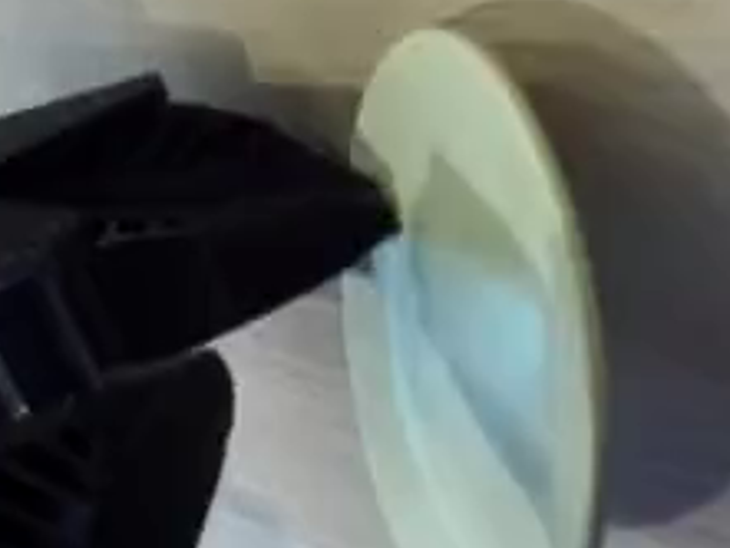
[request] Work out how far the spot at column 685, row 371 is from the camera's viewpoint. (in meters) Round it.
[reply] I'd estimate 0.22 meters.
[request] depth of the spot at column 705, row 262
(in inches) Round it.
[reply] Around 8 inches.
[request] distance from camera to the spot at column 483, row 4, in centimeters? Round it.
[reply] Roughly 22 centimeters.
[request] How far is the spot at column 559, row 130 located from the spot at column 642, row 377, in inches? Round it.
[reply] About 2 inches apart.
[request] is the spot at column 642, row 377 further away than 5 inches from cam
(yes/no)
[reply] yes
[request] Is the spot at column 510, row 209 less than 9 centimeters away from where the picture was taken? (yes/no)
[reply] no
